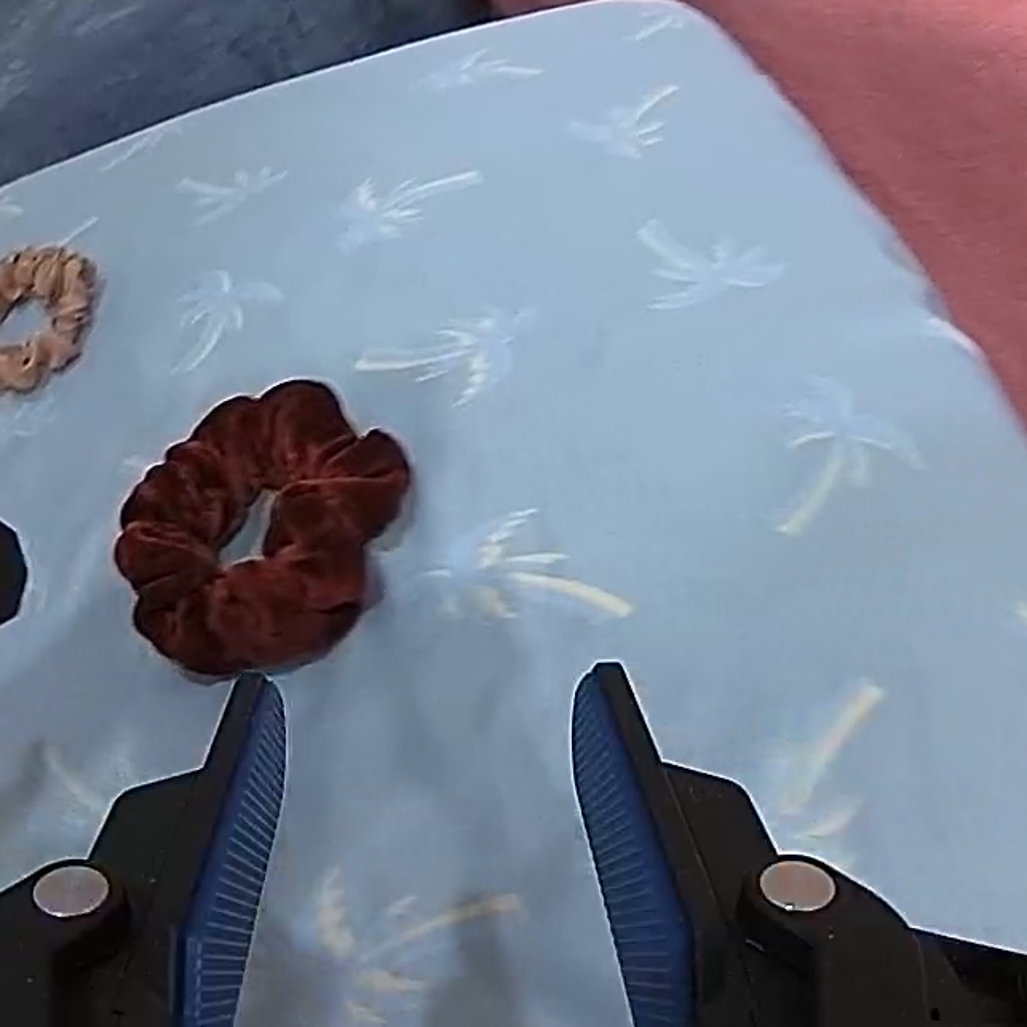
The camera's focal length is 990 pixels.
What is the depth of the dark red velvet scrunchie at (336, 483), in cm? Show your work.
Real size ≈ 8.1 cm
Edges: (166, 654), (348, 423)
Apparent size = √((348 - 166)² + (654 - 423)²) = 294 px
Distance from the camera = focal length · real size / apparent size = 990 · 8.1 / 294 = 27.3 cm
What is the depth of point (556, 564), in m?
0.25
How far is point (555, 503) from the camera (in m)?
0.26
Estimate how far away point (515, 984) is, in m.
0.18
